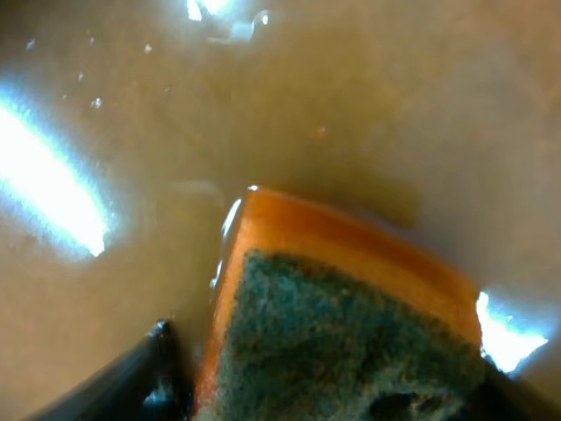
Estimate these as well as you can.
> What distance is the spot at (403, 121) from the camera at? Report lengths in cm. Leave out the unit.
7.7
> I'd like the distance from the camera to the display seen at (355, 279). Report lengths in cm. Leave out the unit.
No display in this image
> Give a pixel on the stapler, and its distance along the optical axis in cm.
No stapler in view
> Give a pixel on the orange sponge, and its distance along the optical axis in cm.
(340, 316), 6.5 cm
